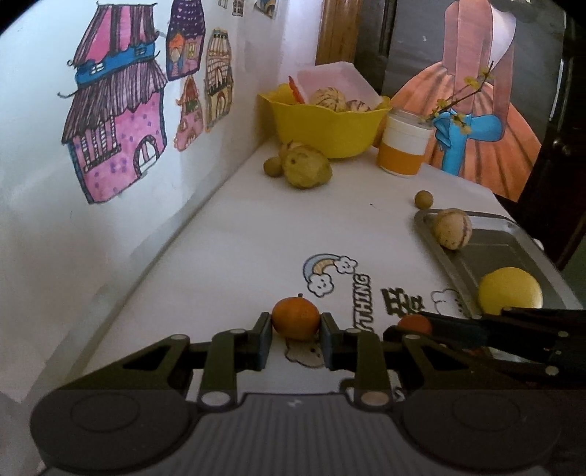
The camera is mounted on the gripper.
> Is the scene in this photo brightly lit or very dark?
Brightly lit
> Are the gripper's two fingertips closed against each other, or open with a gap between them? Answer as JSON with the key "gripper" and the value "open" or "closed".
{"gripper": "open"}
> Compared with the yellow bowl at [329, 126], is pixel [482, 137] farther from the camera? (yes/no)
yes
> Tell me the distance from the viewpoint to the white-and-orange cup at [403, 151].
15.4 in
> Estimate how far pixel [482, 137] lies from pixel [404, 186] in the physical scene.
21.2 in
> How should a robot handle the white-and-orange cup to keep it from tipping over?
Grip its sides gently, keep it upright
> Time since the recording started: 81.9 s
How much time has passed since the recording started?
81.9 s have passed since the recording started.
